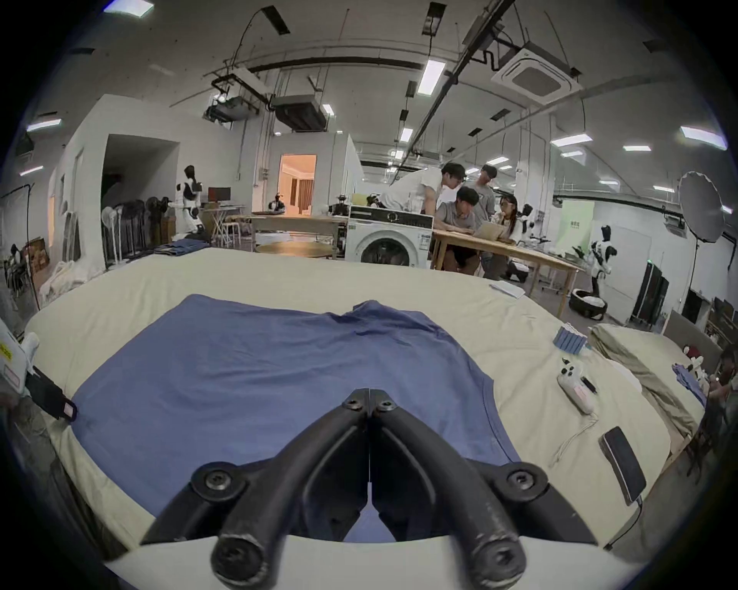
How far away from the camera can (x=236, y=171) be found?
4.728 m

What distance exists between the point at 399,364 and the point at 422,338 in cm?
9.0

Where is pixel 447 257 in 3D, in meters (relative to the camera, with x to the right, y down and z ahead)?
(0.778, -0.374, 2.042)

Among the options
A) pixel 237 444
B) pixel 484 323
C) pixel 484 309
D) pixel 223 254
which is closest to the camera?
pixel 237 444

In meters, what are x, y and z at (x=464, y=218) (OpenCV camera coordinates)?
(1.038, -0.834, 2.139)

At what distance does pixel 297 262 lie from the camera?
0.922 m

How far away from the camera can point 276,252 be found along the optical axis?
5.494ft

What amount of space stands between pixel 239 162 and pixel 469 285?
661.4cm

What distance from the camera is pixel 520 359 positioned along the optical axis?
39.4 centimetres

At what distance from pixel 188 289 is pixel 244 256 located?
0.454 m

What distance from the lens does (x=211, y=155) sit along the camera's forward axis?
3.758 metres

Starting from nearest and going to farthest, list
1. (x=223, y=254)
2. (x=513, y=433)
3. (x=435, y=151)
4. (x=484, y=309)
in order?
(x=513, y=433) → (x=484, y=309) → (x=223, y=254) → (x=435, y=151)

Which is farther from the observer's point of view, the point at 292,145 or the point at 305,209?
the point at 305,209

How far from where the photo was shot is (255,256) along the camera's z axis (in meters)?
0.961

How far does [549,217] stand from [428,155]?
16.839ft

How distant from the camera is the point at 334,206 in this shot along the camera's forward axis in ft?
8.975

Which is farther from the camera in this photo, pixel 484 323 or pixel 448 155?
pixel 448 155

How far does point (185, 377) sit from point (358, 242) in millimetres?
1340

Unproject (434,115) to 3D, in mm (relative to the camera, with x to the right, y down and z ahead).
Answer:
(2513, -6829, 6239)

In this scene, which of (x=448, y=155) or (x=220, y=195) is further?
(x=448, y=155)

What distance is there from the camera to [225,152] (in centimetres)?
417.5

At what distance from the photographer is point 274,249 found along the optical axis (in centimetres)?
175.1

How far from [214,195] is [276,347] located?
5.616 metres
